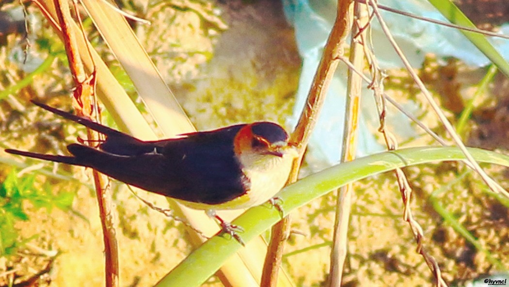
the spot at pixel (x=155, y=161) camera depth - 451 mm
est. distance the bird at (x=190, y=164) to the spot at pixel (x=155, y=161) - 20 mm
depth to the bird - 454 mm
